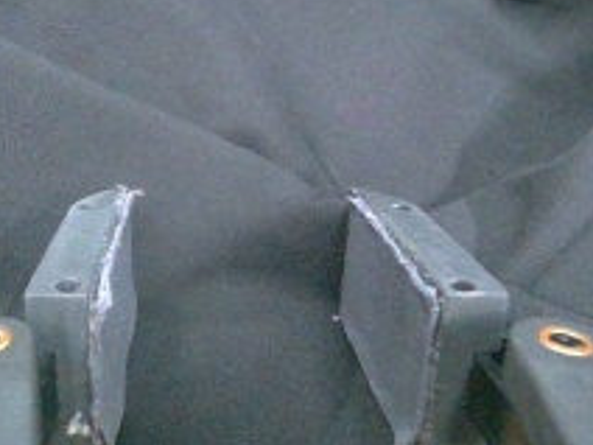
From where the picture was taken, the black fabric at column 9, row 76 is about 12 cm away.
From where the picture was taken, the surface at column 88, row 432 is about 7 cm away.
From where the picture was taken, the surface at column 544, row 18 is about 19 cm away.
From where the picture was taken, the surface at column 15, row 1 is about 14 cm away.
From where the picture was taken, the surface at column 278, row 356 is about 10 cm away.
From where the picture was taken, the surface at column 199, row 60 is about 14 cm away.
